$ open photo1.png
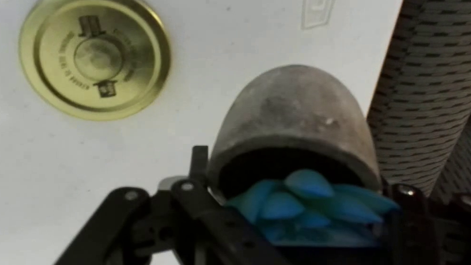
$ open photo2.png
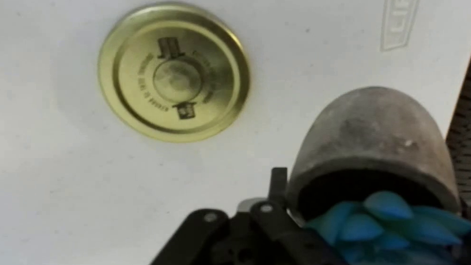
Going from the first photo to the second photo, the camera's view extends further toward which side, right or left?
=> left
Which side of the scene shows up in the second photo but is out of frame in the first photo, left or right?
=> left
